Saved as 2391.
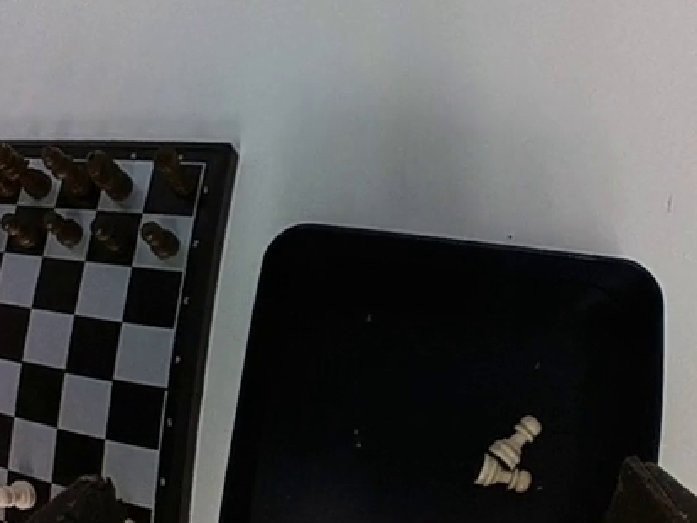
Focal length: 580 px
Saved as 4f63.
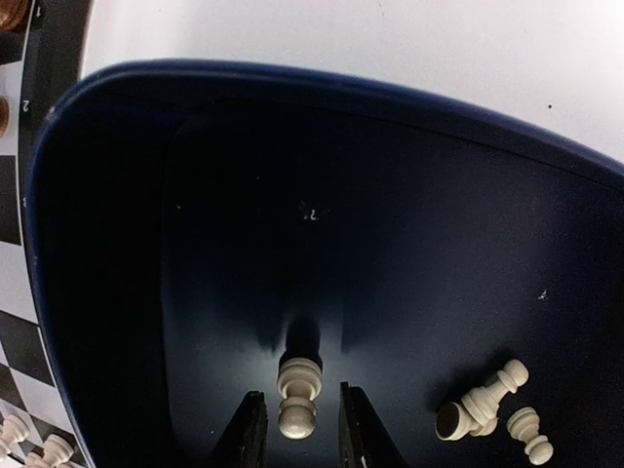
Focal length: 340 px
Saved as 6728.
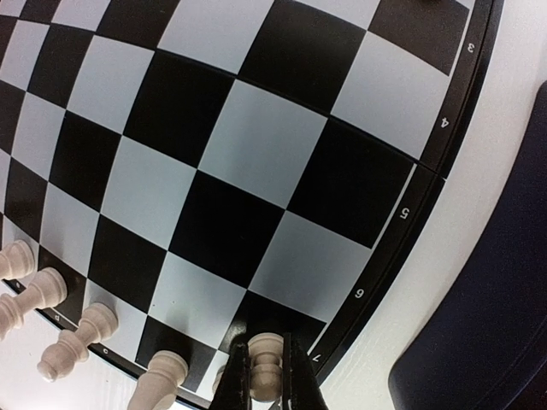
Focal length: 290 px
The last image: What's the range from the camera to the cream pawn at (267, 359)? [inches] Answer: Approx. 3.6 in.
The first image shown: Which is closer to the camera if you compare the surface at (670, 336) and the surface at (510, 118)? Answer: The surface at (670, 336).
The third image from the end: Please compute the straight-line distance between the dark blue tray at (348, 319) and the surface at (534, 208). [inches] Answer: Approx. 4.7 in.
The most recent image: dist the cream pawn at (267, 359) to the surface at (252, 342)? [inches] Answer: Approx. 0.4 in.
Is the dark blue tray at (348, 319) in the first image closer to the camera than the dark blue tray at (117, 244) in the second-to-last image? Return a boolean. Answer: False
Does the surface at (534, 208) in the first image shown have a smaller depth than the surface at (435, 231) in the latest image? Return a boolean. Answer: False
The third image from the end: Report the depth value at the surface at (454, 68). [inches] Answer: Approx. 13.5 in.
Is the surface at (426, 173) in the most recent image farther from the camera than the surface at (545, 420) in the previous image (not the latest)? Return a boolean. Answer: False
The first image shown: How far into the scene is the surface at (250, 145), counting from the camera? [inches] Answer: Approx. 13.4 in.
